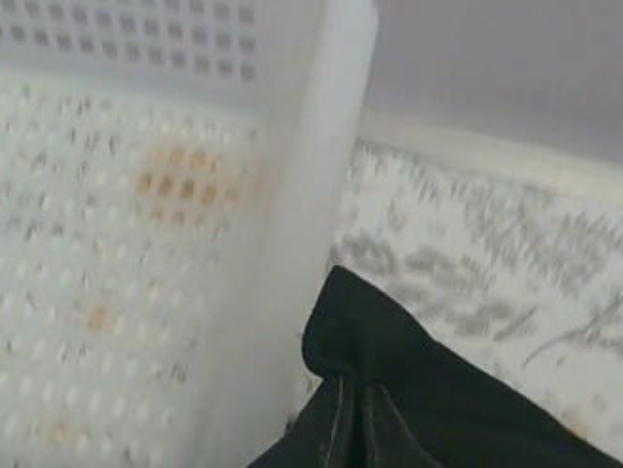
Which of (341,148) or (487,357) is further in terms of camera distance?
(487,357)

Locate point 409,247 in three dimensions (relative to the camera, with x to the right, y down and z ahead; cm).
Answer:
(4.2, 0.6, 31.6)

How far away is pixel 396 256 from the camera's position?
1.031ft

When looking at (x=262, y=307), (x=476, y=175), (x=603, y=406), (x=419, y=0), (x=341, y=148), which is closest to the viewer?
(x=262, y=307)

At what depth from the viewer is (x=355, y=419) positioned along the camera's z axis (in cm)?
11.8

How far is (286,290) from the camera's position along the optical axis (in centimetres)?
19.6

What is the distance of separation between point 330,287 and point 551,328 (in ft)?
0.506

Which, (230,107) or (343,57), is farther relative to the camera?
(230,107)

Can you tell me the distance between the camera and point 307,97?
22.8 centimetres

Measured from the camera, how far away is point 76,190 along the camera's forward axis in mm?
329

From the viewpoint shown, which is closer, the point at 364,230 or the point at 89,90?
the point at 364,230

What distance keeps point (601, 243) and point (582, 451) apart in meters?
0.097

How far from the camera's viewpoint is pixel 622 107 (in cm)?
31.8

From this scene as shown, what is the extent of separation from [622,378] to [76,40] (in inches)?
10.74

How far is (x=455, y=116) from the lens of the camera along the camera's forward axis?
34.7 cm

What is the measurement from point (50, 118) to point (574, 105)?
233 millimetres

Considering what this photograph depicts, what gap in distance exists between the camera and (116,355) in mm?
294

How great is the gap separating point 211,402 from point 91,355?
0.053m

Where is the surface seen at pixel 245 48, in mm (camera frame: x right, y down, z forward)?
(-27, -77, 322)

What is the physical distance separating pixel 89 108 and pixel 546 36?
0.658ft

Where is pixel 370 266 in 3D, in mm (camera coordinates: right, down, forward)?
(25, 14, 313)

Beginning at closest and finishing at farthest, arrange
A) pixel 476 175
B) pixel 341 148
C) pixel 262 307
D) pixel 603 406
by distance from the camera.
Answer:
pixel 262 307 → pixel 341 148 → pixel 603 406 → pixel 476 175

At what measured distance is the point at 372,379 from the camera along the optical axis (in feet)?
0.523
